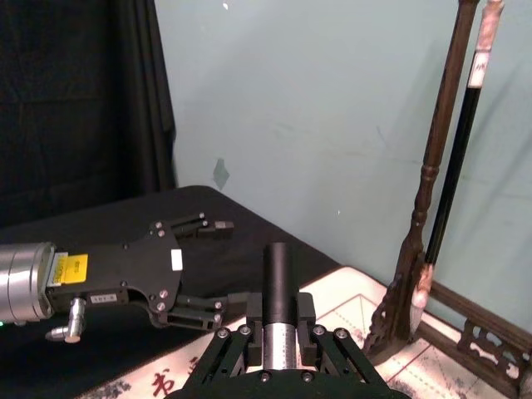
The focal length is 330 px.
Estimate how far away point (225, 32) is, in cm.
57.2
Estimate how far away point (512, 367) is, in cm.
24.8
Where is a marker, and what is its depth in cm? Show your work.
Pixel: (277, 278)
Endpoints: (263, 305), (295, 305)
Apparent span = 295 - 263 = 32 px
Physical span: about 1.5 cm
Distance = focal length * physical span / apparent span = 330 * 1.5 / 32 = 15.5 cm
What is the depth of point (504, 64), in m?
0.285
